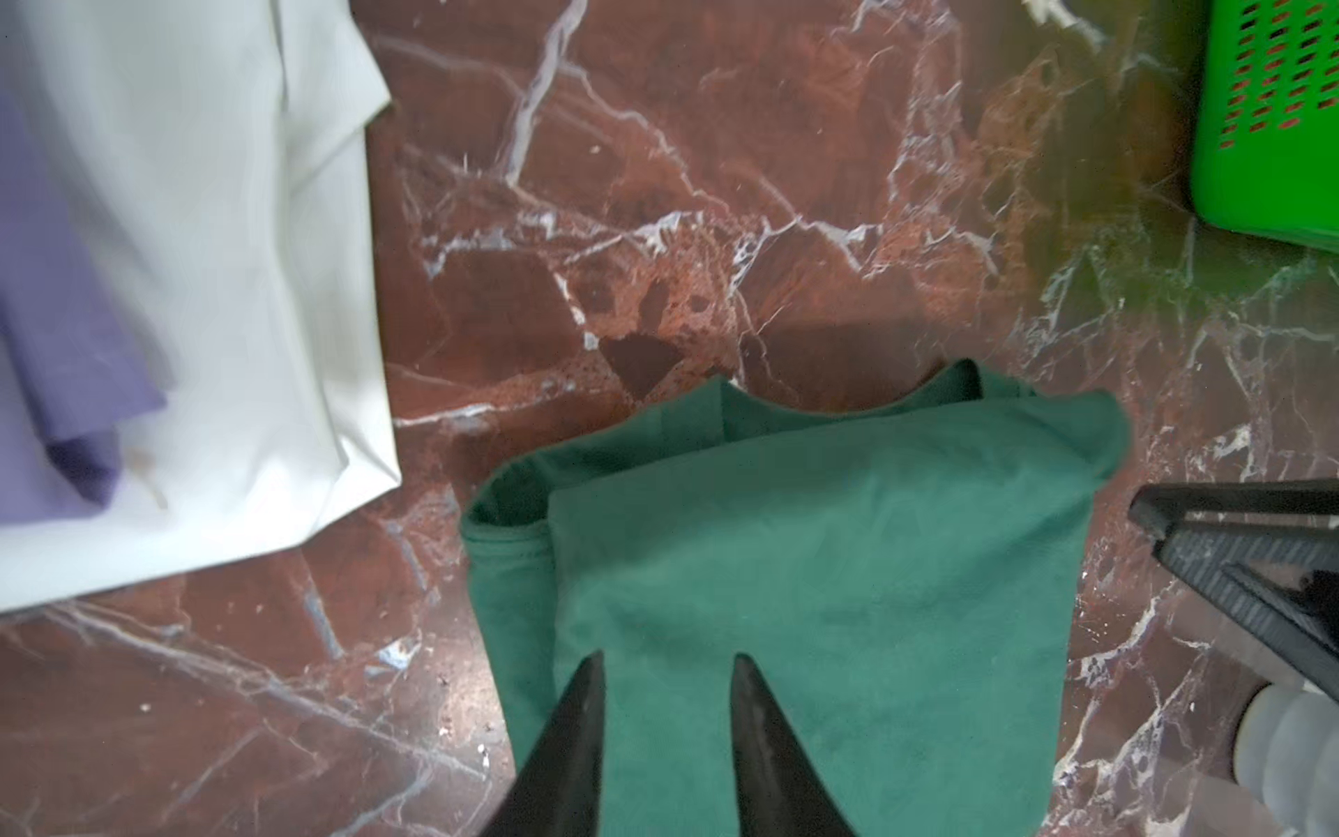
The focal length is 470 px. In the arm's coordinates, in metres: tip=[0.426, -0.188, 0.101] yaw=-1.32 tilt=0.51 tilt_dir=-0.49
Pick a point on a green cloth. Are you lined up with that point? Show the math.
Green cloth: pixel (867, 547)
Where the gripper would land: (577, 538)
Gap right in the image ≈ 0.092 m
Gap up in the image ≈ 0.001 m
Image right, in the arm's axes = (cos(yaw), sin(yaw)) = (cos(-1.32), sin(-1.32)) = (0.248, -0.969)
Image up, in the arm's axes = (-sin(yaw), cos(yaw)) = (0.969, 0.248)
Move = gap right × image right + gap up × image up = 0.092 × (0.248, -0.969) + 0.001 × (0.969, 0.248) = (0.024, -0.089) m
New position = tip + move = (0.426, -0.188) + (0.024, -0.089) = (0.450, -0.277) m
Length of the move = √(0.024² + (-0.089)²) = 0.092 m
Lined up (within 0.02 m)? 0.092 ≥ 0.02, so no
